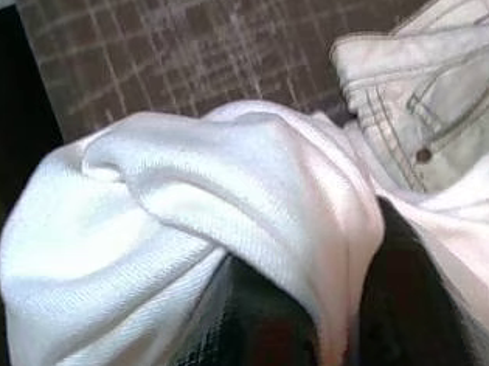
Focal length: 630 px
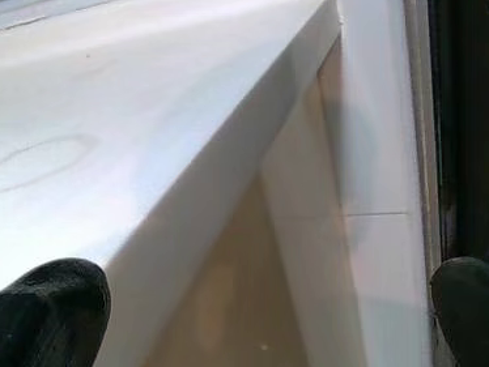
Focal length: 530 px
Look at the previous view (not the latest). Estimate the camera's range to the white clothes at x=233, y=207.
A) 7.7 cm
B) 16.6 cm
A
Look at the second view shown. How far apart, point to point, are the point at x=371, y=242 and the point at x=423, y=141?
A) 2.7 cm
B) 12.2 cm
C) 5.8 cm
B
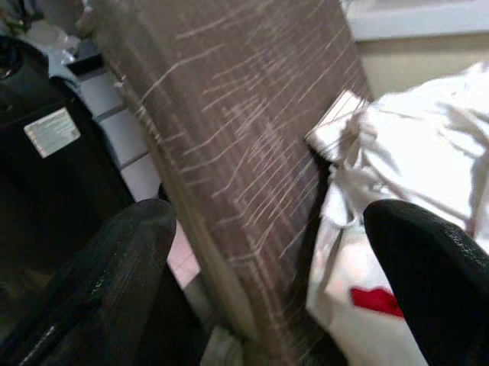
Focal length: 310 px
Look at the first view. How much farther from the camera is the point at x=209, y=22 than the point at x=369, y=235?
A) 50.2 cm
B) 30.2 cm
B
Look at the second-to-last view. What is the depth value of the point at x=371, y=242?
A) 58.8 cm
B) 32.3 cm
A
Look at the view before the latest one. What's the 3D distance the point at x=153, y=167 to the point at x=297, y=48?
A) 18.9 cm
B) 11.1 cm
A
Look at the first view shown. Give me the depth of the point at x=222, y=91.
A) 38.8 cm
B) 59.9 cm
A
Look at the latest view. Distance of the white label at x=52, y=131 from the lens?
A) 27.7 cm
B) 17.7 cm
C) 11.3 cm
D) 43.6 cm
D
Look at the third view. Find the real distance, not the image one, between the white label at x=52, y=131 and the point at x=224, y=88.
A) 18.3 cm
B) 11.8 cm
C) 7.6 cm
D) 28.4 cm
D
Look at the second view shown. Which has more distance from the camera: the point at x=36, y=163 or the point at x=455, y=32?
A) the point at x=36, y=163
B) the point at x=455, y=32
B
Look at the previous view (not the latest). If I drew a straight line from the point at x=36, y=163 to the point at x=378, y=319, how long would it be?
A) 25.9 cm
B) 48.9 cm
B
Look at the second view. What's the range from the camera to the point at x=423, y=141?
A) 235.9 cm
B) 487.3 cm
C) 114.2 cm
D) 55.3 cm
D
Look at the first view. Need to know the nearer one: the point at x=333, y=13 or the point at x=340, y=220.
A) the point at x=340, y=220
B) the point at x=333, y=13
A
